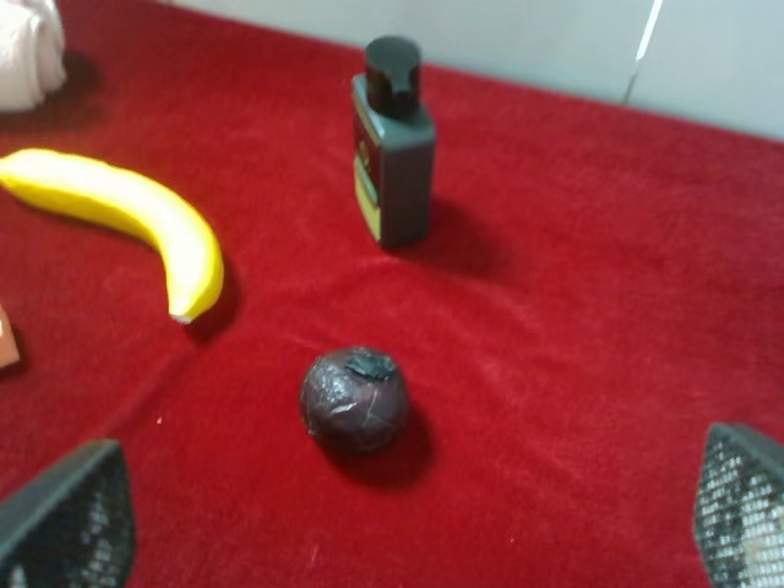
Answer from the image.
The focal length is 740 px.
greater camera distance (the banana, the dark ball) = banana
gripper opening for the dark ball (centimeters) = 5.5
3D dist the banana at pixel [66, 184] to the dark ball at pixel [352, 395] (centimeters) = 25.1
